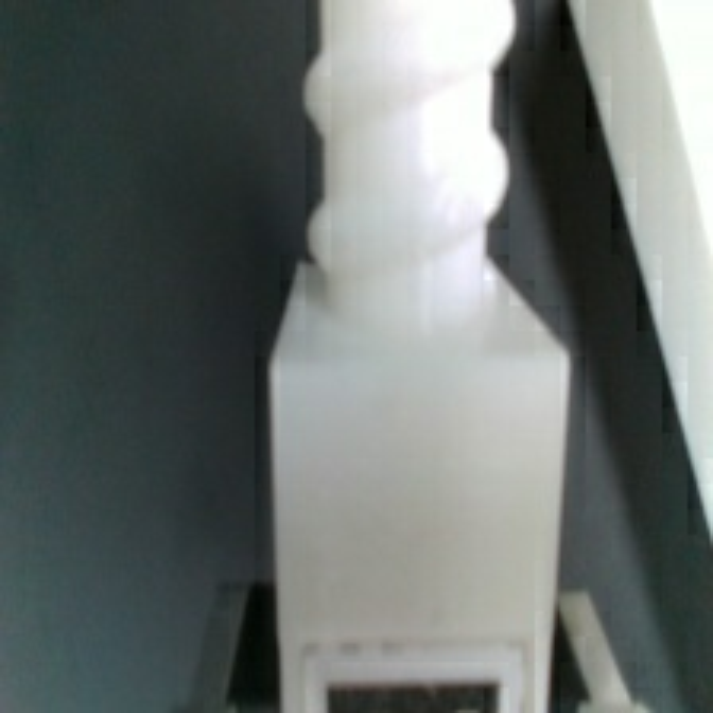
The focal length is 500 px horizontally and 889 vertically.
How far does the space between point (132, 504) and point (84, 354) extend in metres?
0.02

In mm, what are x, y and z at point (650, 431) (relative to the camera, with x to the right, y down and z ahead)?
(79, 12, 137)

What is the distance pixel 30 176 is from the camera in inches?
4.56

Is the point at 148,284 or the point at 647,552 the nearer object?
the point at 148,284

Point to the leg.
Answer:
(409, 383)

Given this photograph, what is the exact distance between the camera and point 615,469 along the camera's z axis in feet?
0.45

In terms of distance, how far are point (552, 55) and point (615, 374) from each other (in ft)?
0.17

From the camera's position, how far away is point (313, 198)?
121mm

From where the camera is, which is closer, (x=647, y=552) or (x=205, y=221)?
(x=205, y=221)

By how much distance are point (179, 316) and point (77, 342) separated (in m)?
0.02

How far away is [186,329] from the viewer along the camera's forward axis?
12.4 cm

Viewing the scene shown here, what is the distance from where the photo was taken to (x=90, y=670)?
0.441 ft

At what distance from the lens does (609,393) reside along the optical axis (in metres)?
0.14

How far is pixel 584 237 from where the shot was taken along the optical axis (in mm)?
128

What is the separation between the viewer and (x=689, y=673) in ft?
0.49

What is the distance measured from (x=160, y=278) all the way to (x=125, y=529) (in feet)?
0.13

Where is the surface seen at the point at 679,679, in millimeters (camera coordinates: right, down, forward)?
(95, 55, 150)
